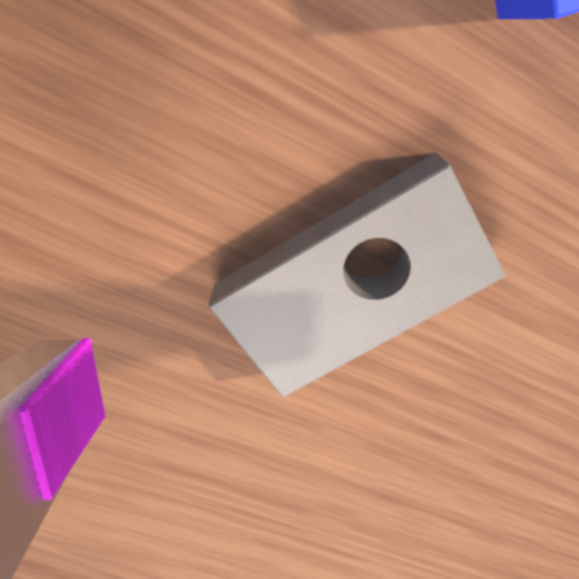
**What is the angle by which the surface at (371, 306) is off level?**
about 1 deg

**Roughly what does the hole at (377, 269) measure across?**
about 1.6 cm

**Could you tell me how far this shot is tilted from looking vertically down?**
about 26 deg

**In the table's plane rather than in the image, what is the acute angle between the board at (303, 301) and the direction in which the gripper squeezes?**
about 30 deg

